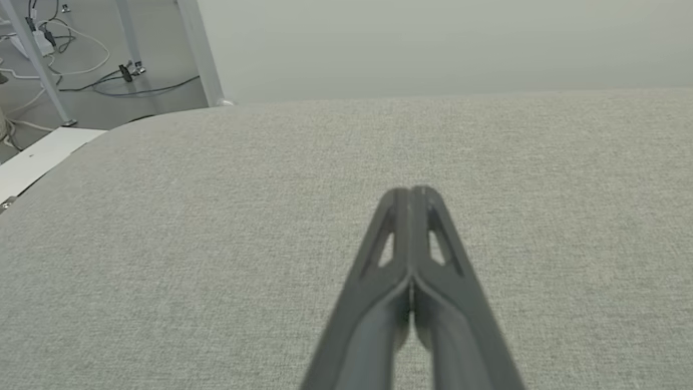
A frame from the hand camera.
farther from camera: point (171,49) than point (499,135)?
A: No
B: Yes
B
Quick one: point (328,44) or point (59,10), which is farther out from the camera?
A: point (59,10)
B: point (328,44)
A
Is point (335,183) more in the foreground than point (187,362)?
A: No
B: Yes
A
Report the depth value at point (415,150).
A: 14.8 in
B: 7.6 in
A
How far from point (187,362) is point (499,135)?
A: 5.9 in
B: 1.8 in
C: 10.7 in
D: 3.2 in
C
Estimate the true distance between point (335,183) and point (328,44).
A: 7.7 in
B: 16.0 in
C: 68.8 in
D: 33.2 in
B
